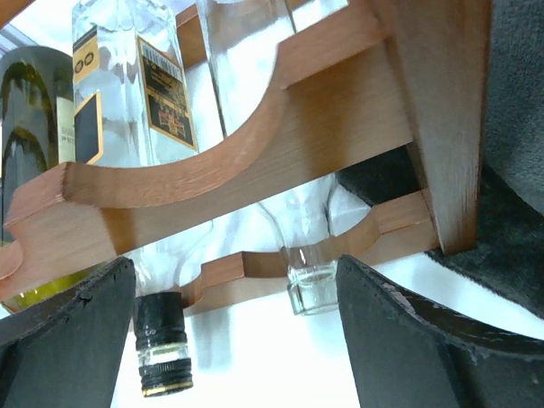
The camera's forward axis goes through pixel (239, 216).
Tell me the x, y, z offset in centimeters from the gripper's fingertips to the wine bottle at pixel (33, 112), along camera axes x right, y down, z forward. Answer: (-15.9, -10.0, 15.1)
